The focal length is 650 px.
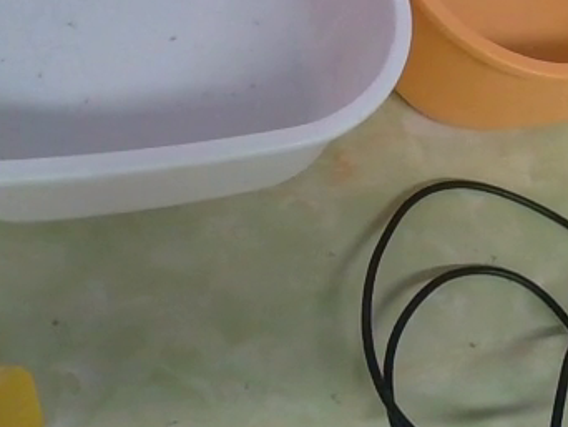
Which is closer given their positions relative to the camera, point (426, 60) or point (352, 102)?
point (352, 102)

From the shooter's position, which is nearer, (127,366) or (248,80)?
(127,366)

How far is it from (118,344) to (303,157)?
81 millimetres

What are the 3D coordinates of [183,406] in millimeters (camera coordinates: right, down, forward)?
(-30, 58, 207)

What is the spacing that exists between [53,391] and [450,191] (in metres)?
0.15

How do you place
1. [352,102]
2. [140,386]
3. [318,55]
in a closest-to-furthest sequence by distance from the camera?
[352,102] → [140,386] → [318,55]

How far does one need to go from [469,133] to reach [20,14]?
176 millimetres

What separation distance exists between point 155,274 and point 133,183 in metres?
0.05

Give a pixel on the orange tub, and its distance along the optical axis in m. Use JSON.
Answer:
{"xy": [553, 77], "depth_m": 0.195}

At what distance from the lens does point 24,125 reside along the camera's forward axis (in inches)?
8.91

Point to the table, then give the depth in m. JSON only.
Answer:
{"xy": [155, 309], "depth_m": 0.216}

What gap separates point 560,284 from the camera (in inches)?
9.59

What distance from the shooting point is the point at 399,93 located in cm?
26.1

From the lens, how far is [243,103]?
243mm

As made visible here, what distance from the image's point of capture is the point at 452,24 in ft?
0.64

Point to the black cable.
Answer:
(474, 190)

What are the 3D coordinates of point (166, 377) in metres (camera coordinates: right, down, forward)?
(-0.035, 0.050, 0.209)

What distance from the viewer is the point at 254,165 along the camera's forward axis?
18.9cm

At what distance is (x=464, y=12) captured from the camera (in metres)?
0.28

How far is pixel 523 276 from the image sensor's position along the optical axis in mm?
240
